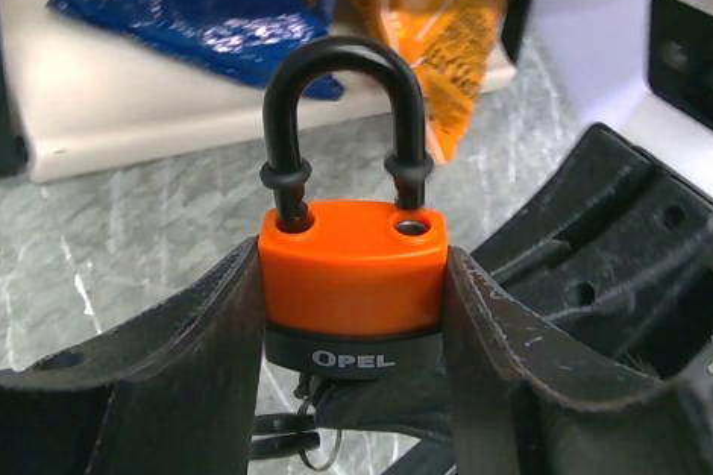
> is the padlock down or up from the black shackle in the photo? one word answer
down
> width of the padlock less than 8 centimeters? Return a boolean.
true
